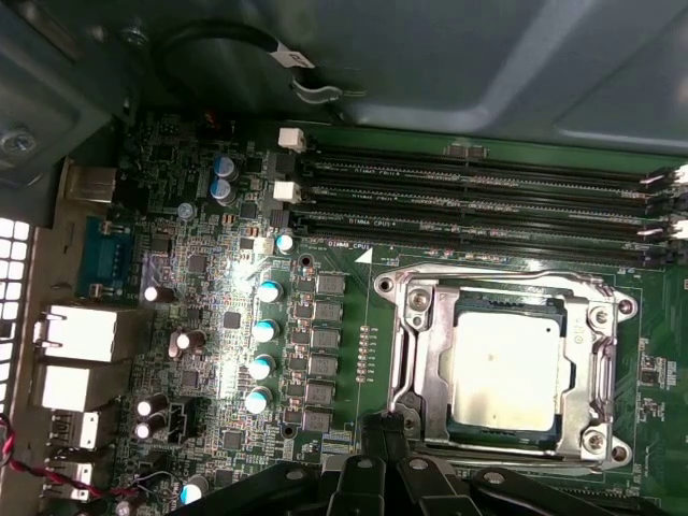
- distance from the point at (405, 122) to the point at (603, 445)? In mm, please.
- 145mm
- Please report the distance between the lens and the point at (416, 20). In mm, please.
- 114mm
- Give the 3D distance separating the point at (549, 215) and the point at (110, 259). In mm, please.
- 173mm
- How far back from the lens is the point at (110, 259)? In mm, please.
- 163mm
